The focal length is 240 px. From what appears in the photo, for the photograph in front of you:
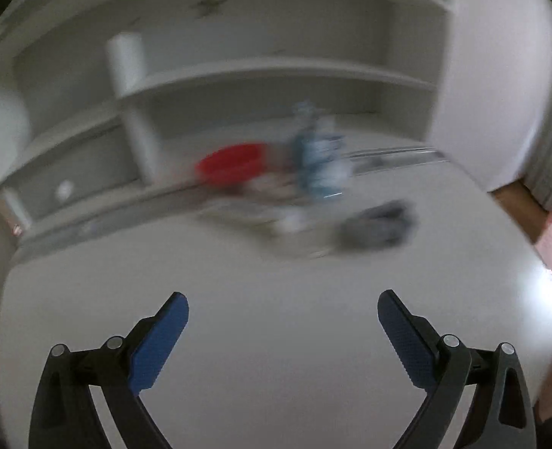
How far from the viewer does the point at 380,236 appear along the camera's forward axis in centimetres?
24.1

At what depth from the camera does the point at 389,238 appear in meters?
0.243

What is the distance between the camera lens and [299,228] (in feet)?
0.852

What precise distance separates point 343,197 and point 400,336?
23.6cm

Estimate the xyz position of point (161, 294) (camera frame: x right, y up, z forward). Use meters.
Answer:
(-0.111, -0.067, 0.201)

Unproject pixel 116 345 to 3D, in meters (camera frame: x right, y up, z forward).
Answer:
(-0.053, -0.039, 0.056)

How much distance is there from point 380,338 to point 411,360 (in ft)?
0.408

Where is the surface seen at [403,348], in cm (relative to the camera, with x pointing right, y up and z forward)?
(5.0, -4.8, 7.3)

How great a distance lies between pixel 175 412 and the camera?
0.417 feet

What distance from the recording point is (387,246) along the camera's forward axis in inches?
9.53

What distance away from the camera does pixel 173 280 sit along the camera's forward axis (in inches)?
8.34

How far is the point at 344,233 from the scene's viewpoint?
255mm

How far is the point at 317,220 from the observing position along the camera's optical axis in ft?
0.882

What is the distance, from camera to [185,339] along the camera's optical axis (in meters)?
0.171
